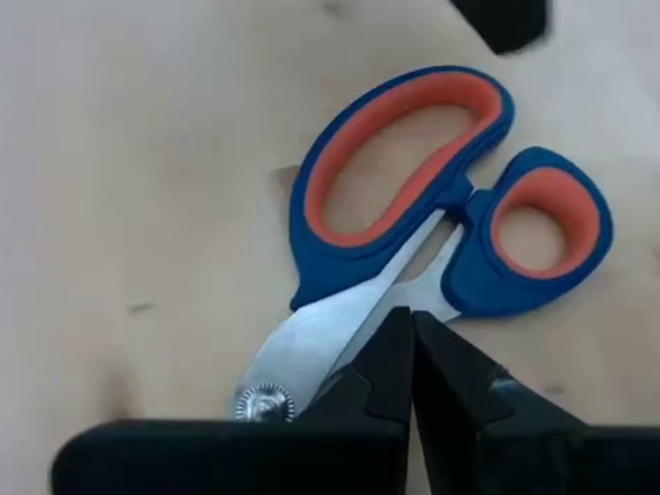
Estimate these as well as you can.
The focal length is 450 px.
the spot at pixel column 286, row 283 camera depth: 0.11 meters.
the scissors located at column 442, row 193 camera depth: 0.11 meters.
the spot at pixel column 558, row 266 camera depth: 0.11 meters.
